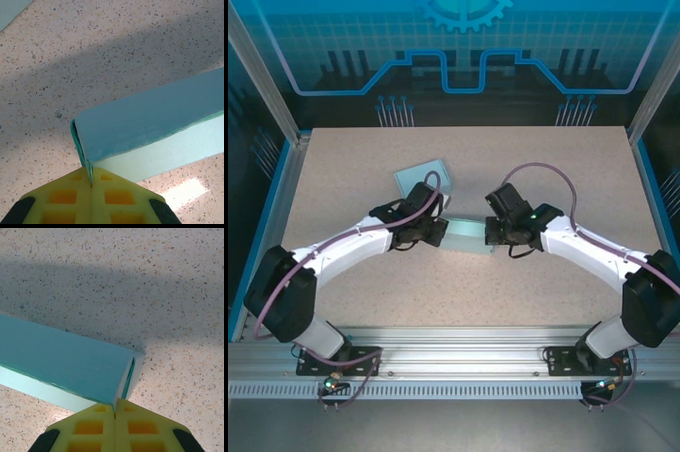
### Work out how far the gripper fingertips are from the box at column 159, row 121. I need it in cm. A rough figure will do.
5 cm

